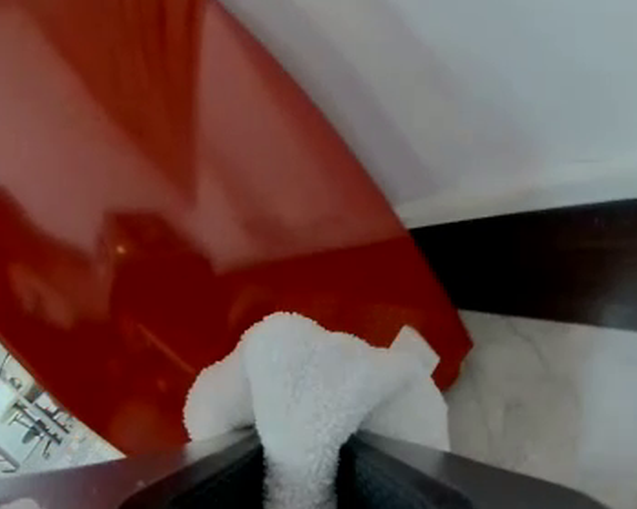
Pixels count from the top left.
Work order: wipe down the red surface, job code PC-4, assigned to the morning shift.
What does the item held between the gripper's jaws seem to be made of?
It seems to be made of soft, fluffy terry fabric.
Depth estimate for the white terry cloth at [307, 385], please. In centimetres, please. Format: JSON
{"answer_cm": 8.2}
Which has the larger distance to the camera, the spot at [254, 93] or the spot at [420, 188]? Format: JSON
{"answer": "spot at [420, 188]"}
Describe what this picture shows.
A gripper holds a white fluffy cloth against a glossy red curved surface, with a pale wall, a dark baseboard and a light floor behind it.
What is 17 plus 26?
It is 43.
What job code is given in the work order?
The job code is PC-4.
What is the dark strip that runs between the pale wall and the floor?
It looks like a baseboard.
